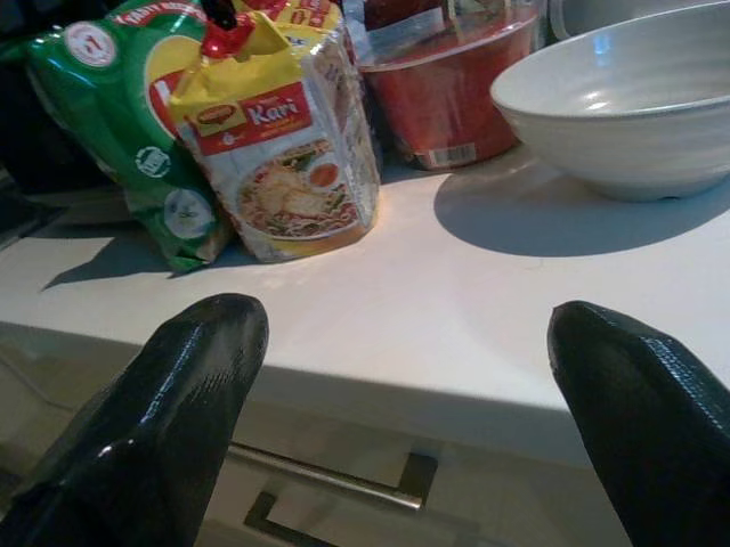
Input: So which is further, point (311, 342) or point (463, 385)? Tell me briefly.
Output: Point (311, 342) is the more distant one.
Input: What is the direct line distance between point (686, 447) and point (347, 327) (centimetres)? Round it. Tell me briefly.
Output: Roughly 18 cm in a straight line.
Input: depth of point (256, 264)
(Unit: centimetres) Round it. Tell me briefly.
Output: Estimated at 32 cm.
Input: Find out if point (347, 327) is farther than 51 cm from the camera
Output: Nope.
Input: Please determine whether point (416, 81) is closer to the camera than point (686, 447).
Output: Nope.
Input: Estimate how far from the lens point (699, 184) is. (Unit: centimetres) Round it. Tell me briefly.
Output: It's about 22 cm away.
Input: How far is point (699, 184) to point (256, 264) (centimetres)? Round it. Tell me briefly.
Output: Just about 26 cm.
